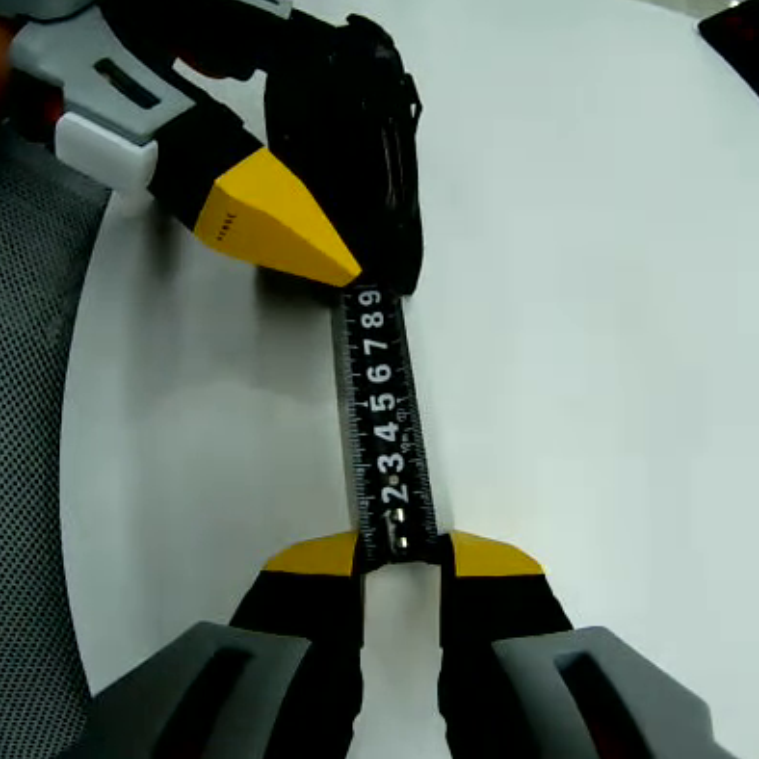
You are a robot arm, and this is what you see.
Can you estimate how wide the tape measure actually is (centimetres)? Leave out the unit.
2.2

